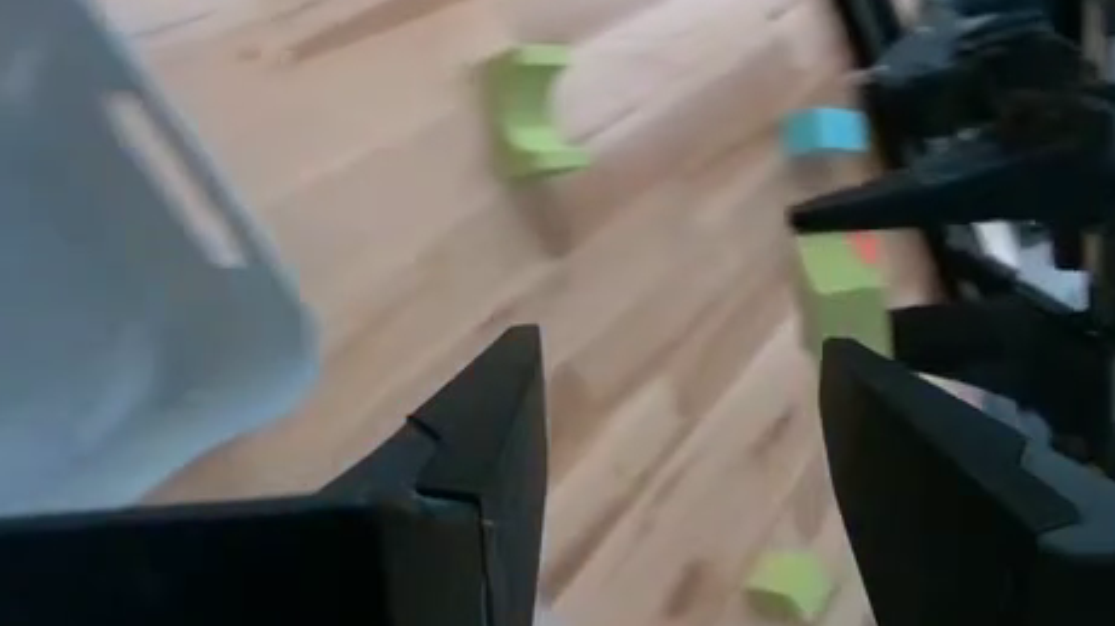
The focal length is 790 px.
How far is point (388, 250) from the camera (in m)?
0.336
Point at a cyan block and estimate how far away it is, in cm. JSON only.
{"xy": [823, 129], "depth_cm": 55.1}
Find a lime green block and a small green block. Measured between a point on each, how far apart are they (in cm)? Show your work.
Lime green block: at (533, 151), depth ≈ 37.2 cm
Small green block: at (784, 586), depth ≈ 46.3 cm
Offset in the image plane ≈ 28.2 cm
Depth offset = 46.3 − 37.2 = 9.1 cm
Total distance = √(offset in the image plane² + depth offset²) = √(28.2² + 9.1²) = 29.6 cm
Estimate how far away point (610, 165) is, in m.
0.438
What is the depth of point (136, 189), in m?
0.241
